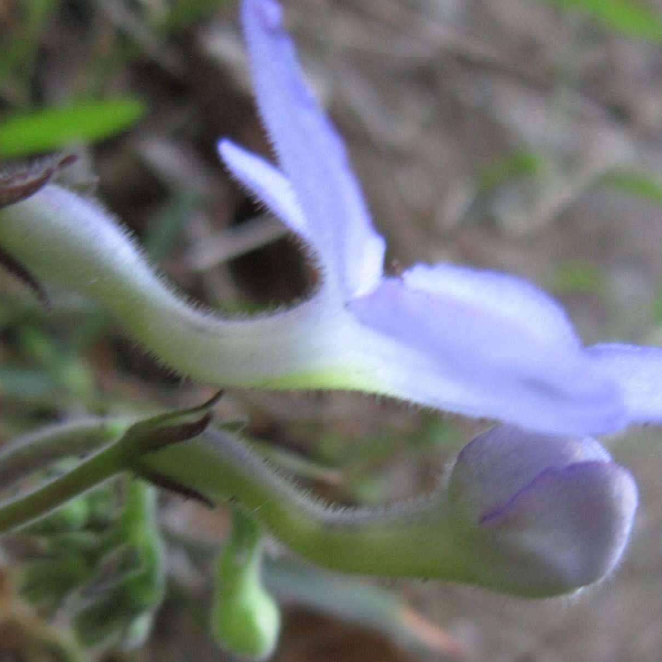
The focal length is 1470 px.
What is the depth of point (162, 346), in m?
0.07
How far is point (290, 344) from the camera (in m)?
0.07
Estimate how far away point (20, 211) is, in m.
0.07
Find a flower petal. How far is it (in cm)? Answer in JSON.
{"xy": [485, 363], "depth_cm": 5.9}
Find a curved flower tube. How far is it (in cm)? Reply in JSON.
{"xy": [454, 527], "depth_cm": 7.0}
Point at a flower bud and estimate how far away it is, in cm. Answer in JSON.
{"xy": [540, 509], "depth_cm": 6.7}
